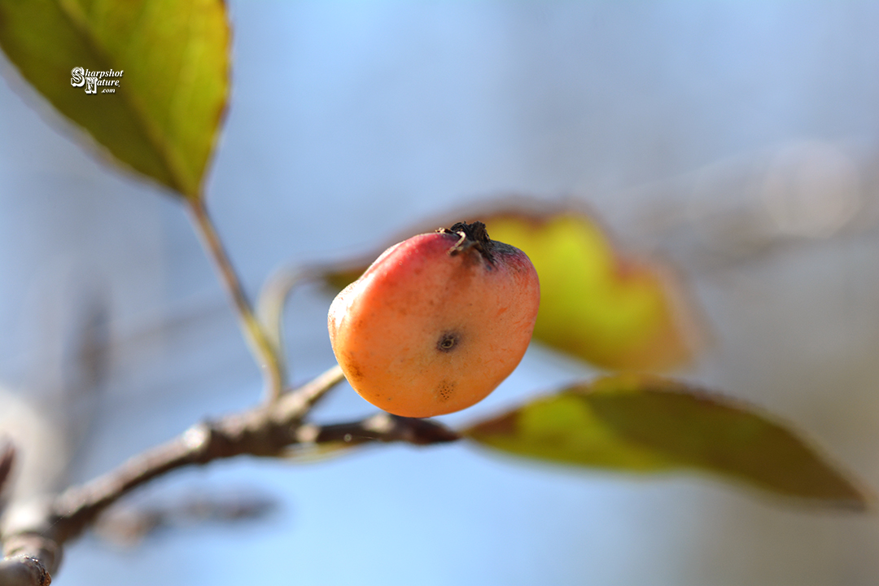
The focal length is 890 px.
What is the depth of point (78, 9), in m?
0.077
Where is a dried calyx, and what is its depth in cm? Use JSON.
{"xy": [470, 239], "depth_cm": 5.3}
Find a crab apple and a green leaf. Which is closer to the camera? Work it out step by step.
Crab apple: pixel (435, 321), depth ≈ 5.2 cm
Green leaf: pixel (667, 438), depth ≈ 7.5 cm
Depths: 5.2 < 7.5
Closer to the camera: crab apple
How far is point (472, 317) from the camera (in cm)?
5.3
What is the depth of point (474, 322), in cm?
5.3
